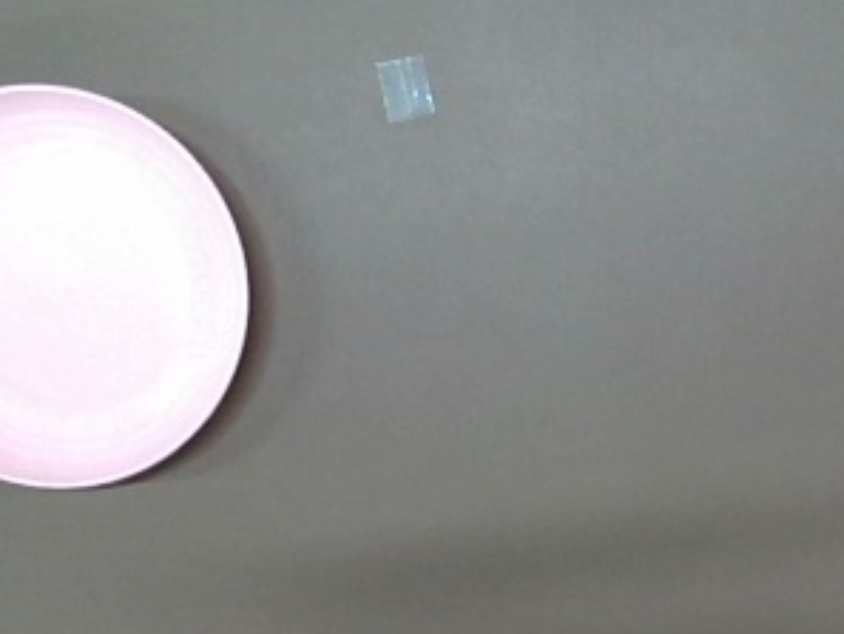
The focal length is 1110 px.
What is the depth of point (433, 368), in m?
0.574
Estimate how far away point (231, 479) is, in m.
0.581
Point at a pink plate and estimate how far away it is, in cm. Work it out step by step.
Pixel: (44, 254)
Endpoints: (48, 86), (48, 487)
Size in the image = 487 - 86 = 401 px
Physical size: about 19.9 cm
Depth = focal length * physical size / size in the image = 1110 * 19.9 / 401 = 55.1 cm
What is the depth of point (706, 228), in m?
0.565
